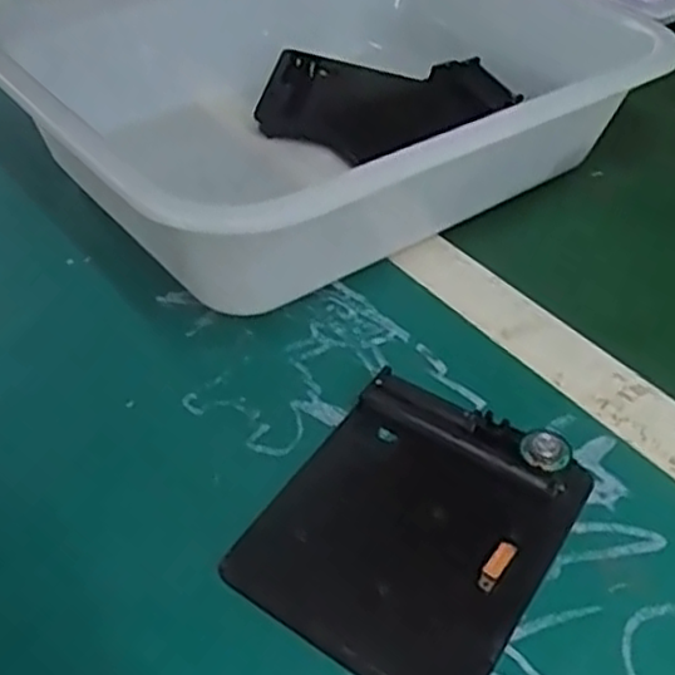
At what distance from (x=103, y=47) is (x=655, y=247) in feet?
1.229

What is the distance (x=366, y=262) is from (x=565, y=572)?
0.655 feet

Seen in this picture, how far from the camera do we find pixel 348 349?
1.437ft

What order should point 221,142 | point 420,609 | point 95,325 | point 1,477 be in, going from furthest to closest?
point 221,142, point 95,325, point 1,477, point 420,609

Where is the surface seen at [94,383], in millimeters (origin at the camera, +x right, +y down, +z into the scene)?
(-124, 23, 426)

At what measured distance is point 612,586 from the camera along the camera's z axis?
34.6cm

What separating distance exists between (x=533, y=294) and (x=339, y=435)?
15.5cm

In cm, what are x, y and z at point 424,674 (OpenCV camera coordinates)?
(3.2, 12.4, 31.9)

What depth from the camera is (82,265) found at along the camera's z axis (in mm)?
484

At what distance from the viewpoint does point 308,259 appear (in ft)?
1.390

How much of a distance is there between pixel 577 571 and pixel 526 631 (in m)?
0.036

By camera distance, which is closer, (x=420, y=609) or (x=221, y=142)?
(x=420, y=609)

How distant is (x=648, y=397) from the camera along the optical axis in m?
0.418

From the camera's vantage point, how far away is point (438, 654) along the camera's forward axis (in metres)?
0.323

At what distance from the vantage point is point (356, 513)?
36.2 centimetres

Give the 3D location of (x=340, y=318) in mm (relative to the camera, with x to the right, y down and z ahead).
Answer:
(2, -11, 454)

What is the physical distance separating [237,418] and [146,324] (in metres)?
0.084

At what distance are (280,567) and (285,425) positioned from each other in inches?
3.03

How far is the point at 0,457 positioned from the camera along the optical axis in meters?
0.401

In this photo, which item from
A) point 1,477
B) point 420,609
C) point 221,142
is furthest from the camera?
point 221,142

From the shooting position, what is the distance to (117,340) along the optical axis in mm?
442

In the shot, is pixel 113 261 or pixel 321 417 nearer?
pixel 321 417

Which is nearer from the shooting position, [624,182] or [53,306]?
[53,306]
